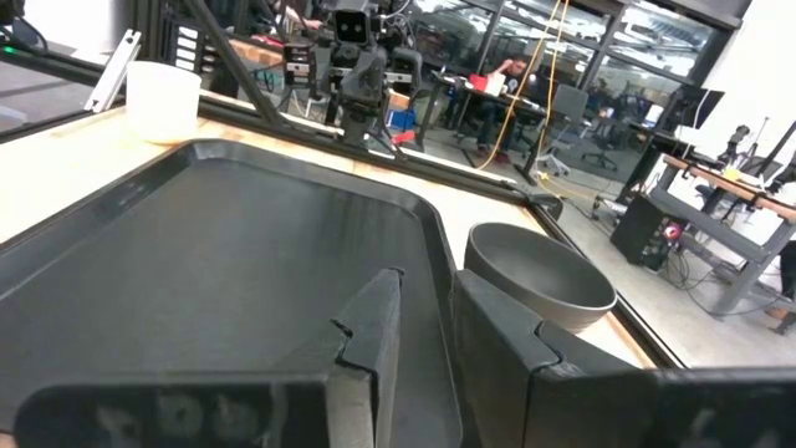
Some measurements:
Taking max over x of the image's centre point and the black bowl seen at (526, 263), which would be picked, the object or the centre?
the object

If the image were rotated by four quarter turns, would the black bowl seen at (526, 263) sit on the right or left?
right

